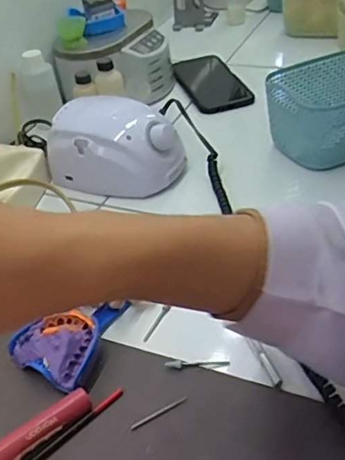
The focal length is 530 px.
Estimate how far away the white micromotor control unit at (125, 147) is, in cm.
60.5
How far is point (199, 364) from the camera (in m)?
0.402
